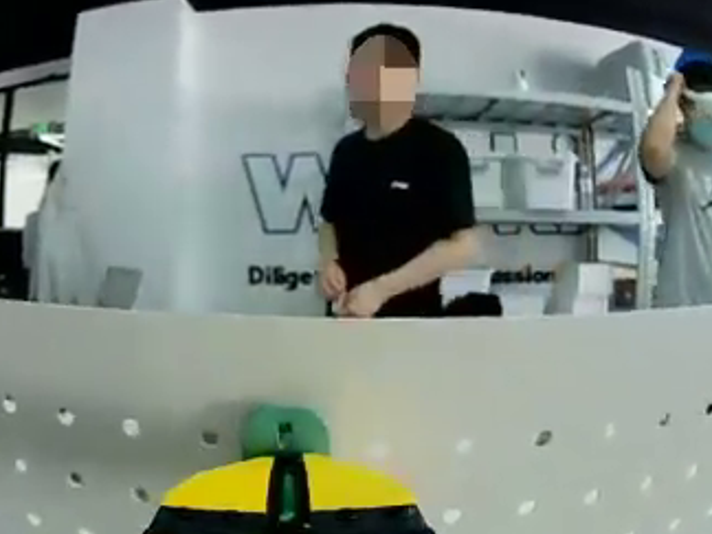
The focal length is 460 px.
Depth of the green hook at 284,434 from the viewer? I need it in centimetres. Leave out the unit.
12.4
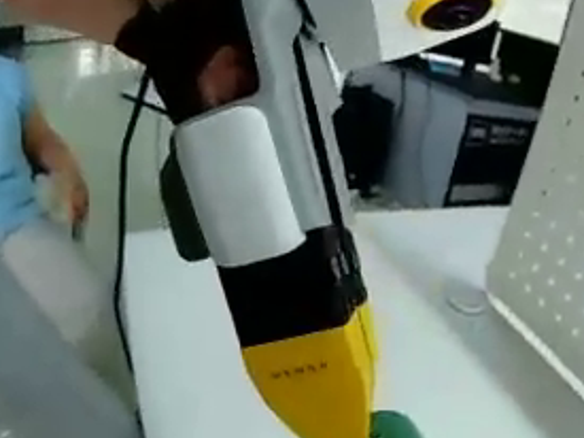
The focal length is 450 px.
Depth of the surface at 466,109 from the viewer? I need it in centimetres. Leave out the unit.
215.8
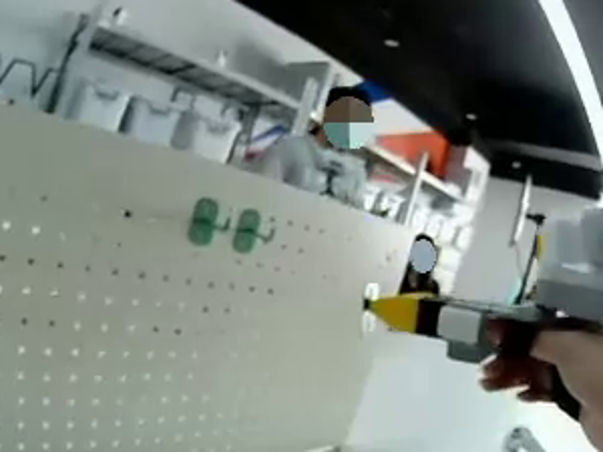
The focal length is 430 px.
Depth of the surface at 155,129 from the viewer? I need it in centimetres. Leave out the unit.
221.7
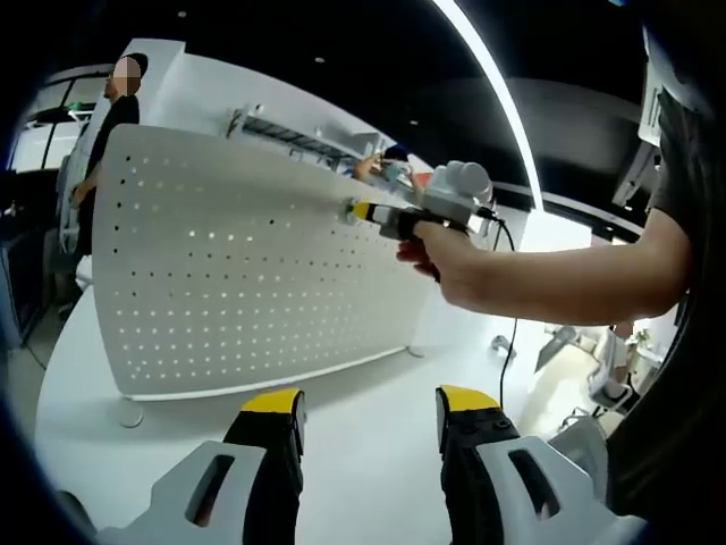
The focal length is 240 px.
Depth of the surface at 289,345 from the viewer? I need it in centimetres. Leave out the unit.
38.5
